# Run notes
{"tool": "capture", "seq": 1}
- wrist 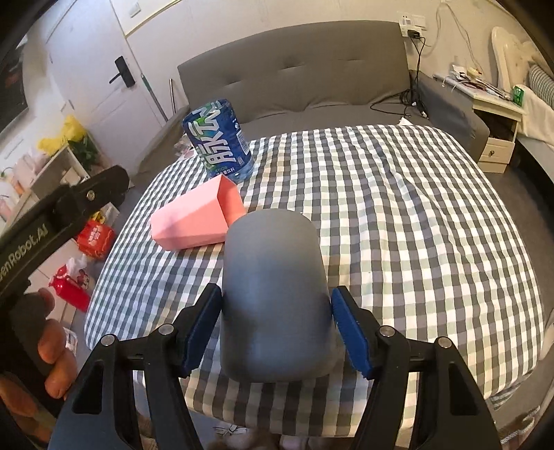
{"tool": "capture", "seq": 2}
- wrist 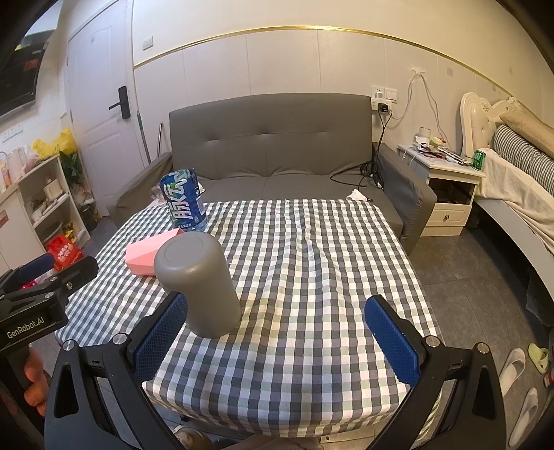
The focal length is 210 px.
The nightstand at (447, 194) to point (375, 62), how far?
0.945 metres
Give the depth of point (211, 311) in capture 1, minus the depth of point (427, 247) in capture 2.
-0.904 metres
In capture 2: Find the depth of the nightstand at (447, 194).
1.074 metres
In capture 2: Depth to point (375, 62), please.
0.833 metres
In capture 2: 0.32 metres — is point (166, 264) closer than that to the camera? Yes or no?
yes
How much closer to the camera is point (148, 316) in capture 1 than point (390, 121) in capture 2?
0.841 metres
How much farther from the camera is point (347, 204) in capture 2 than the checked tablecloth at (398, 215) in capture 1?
0.228 metres
